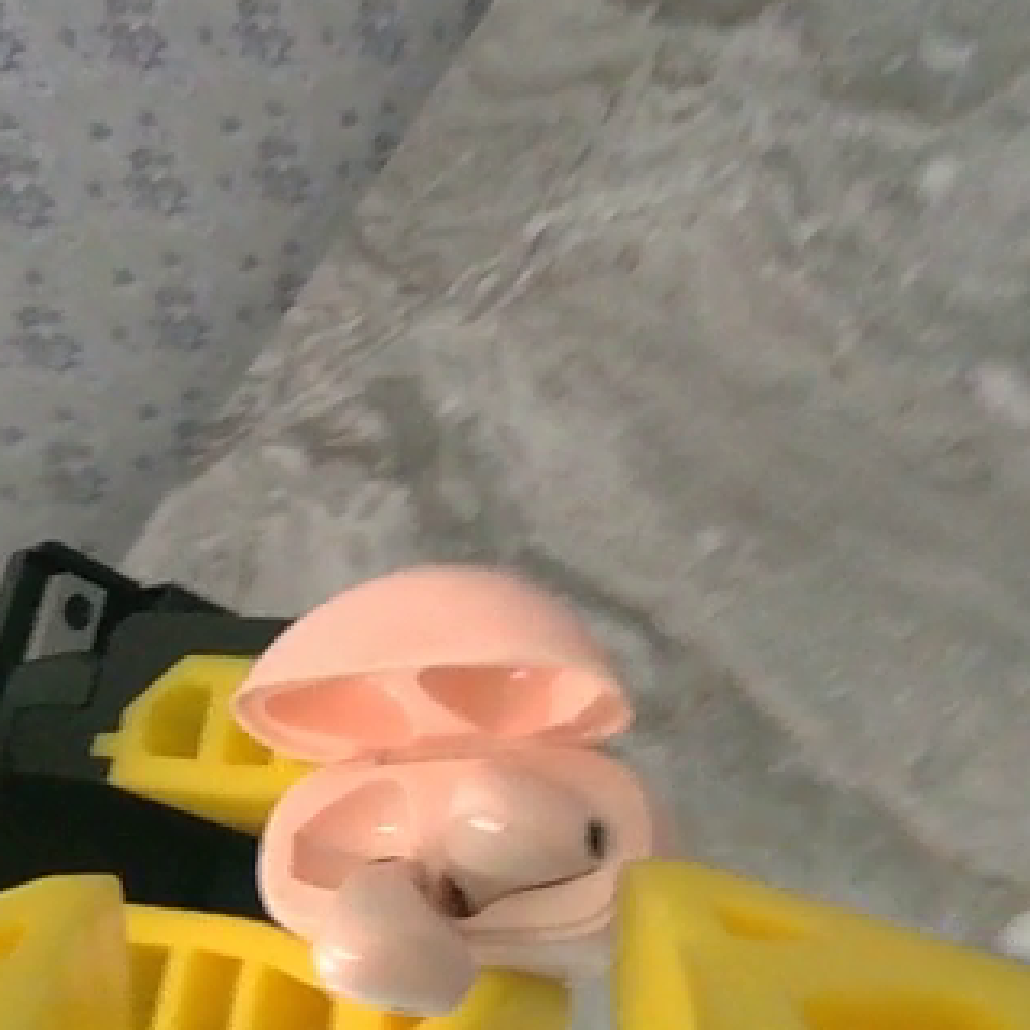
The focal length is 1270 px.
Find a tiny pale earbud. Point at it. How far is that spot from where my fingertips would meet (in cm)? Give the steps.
Where the fingertips would meet: pixel (370, 927), depth ≈ 9.3 cm
Tiny pale earbud: pixel (521, 834), depth ≈ 12.9 cm
Ahead = object depth - fingertip depth = 12.9 - 9.3 = 3.6 cm
Right of the fingertips ≈ 1.6 cm
Down from the fingertips ≈ 0.4 cm
Straight-line distance = √(ahead² + right² + down²) = √(3.6² + 1.6² + 0.4²) = 4.0 cm
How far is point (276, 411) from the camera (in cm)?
72.4
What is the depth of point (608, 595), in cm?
49.7
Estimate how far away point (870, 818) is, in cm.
38.5
